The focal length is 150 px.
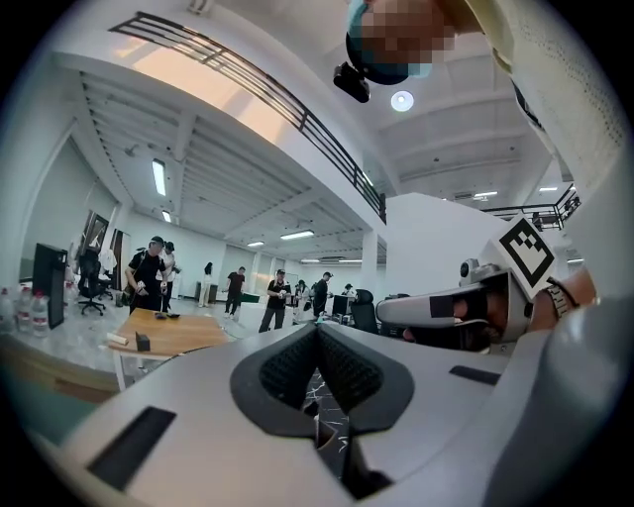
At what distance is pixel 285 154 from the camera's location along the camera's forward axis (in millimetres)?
1425

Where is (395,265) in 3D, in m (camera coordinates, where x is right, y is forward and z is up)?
(1.820, 3.181, -0.273)

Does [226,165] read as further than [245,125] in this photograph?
Yes

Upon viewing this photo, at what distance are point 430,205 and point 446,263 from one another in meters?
1.392

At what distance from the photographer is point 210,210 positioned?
3.404 metres

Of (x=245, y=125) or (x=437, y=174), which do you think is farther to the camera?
(x=437, y=174)

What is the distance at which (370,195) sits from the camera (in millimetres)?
3287

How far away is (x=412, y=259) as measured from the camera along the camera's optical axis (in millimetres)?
2952

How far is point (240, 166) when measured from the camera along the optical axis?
1.905m

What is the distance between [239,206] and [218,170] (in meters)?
1.173

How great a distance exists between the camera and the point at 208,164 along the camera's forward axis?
1831mm

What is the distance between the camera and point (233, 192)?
258.5cm

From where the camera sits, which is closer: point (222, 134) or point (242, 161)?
point (222, 134)

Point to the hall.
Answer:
[149, 273]

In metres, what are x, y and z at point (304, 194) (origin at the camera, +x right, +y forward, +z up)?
(-0.195, 2.414, 1.004)

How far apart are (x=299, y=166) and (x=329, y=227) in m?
2.169

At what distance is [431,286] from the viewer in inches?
101.08

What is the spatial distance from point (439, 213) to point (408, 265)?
4.573 ft
